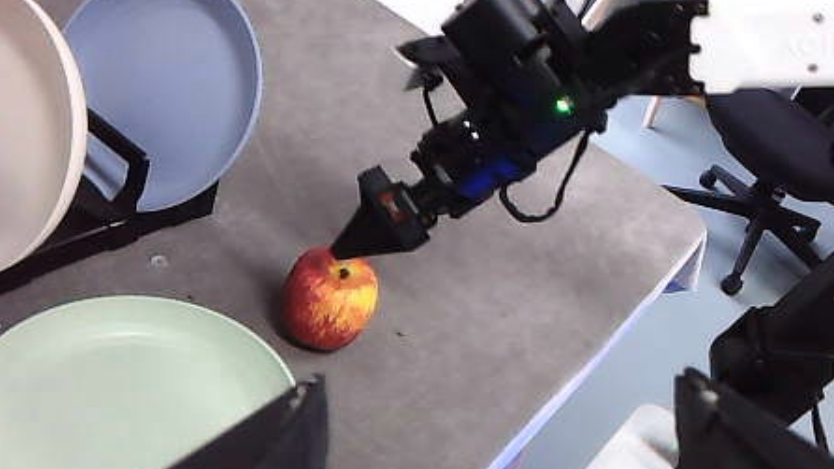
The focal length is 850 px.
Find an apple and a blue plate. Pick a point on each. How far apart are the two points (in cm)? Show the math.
Apple: at (330, 294), depth ≈ 63.4 cm
Blue plate: at (163, 42), depth ≈ 69.7 cm
Gap in the image plane ≈ 25.0 cm
Depth gap = 69.7 − 63.4 = 6.3 cm
Total distance = √(gap in the image plane² + depth gap²) = √(25.0² + 6.3²) = 25.8 cm
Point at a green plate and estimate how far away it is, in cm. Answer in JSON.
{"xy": [101, 391], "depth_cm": 55.5}
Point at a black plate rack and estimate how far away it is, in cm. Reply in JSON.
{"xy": [98, 223], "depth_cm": 65.5}
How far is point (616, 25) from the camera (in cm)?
49.9
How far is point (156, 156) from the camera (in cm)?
68.5
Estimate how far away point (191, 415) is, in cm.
56.6
